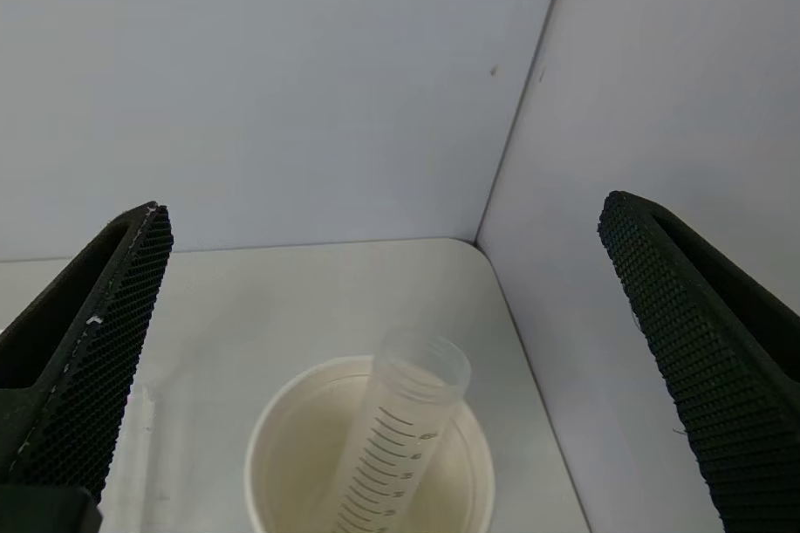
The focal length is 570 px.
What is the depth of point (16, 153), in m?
0.283
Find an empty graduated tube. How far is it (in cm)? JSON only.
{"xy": [403, 433], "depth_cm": 19.3}
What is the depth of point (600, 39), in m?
0.226
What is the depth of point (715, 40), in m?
0.167
